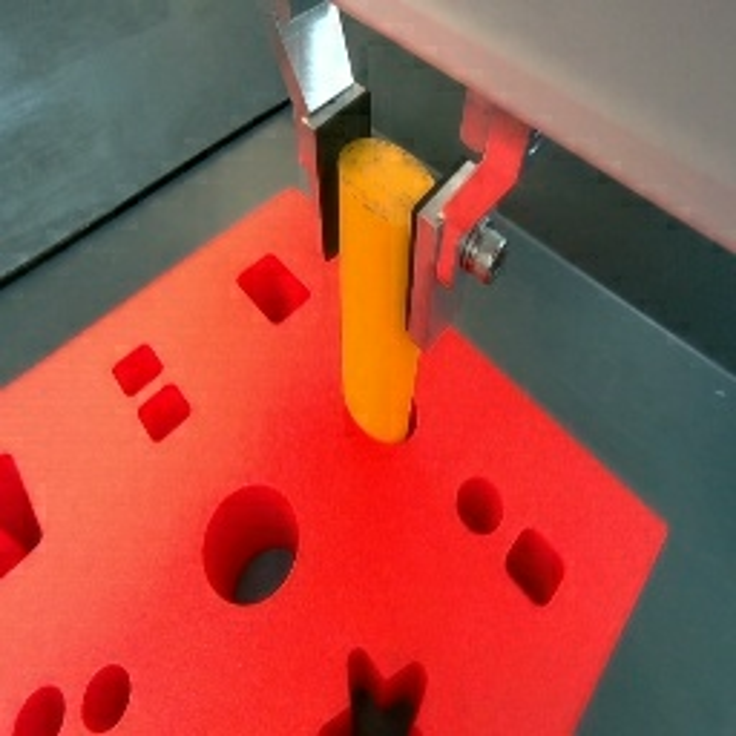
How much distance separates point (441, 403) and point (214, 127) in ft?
0.956

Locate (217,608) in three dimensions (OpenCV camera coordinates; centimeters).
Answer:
(-4.9, 6.2, 15.4)

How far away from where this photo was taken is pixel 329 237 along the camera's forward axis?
0.148m

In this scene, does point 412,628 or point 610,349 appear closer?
point 412,628

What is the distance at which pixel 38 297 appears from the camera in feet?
0.968

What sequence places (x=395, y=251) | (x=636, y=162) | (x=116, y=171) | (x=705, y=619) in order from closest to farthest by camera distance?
1. (x=636, y=162)
2. (x=395, y=251)
3. (x=705, y=619)
4. (x=116, y=171)

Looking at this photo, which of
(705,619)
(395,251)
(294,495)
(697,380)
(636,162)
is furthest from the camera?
(697,380)

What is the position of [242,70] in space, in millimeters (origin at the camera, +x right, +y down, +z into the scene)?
(-102, -196, 391)

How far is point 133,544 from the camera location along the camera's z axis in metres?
0.165

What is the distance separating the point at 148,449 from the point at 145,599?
0.155 feet

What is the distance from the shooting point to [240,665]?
5.74 inches

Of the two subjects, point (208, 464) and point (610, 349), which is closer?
point (208, 464)

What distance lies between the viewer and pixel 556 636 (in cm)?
15.0

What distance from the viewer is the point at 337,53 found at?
0.422 ft

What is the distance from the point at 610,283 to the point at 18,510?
341mm

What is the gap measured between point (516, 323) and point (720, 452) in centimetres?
11.8

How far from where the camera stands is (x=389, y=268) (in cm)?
13.0

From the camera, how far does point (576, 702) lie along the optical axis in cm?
14.1

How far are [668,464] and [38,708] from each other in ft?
0.934

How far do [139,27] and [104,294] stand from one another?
0.173 metres

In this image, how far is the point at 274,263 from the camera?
242 millimetres

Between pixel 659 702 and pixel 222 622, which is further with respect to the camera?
pixel 659 702

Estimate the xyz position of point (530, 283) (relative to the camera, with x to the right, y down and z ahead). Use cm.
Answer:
(11.4, -4.2, 29.9)
